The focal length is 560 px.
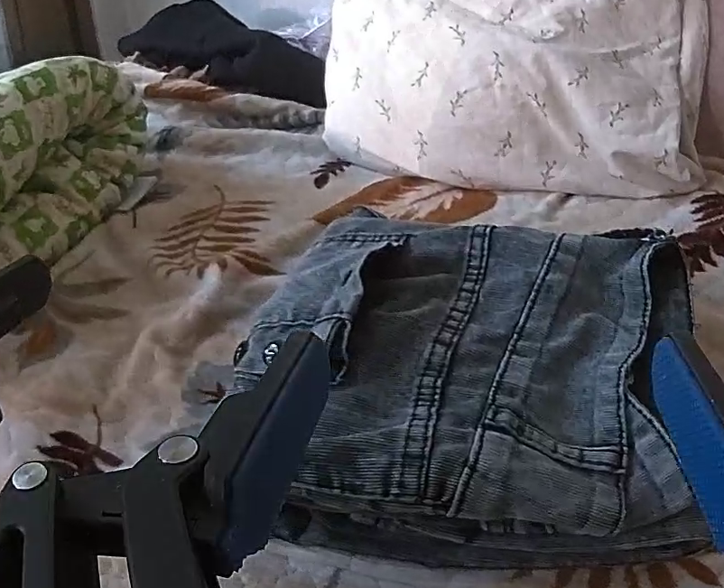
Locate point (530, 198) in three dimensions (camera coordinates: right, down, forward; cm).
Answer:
(15.1, -8.5, 47.8)

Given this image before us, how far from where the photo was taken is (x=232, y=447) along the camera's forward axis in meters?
0.090

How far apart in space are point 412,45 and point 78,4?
3.171 feet

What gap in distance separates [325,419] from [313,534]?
0.217ft

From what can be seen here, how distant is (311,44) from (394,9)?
0.191 meters

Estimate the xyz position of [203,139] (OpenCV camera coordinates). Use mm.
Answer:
(-193, -173, 624)

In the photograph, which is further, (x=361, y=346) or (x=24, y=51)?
(x=24, y=51)

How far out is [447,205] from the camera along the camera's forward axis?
48.9cm

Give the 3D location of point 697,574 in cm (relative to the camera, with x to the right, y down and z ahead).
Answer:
(13.9, 13.6, 19.5)

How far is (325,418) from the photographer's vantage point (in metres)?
0.229

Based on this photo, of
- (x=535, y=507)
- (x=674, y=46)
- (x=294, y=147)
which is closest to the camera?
(x=535, y=507)

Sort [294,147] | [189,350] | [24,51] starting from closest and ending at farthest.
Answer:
[189,350]
[294,147]
[24,51]

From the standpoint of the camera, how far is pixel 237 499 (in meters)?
0.082

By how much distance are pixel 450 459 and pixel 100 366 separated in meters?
0.266

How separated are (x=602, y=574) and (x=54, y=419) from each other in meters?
0.320

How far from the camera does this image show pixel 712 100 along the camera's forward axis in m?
0.445

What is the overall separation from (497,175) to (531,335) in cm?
25.4

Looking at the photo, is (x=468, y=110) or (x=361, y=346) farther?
(x=468, y=110)

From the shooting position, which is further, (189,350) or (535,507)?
(189,350)

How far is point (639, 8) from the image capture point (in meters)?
0.430

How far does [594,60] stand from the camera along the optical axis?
425mm

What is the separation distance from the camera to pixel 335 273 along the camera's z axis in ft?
0.949

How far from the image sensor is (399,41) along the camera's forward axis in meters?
0.505
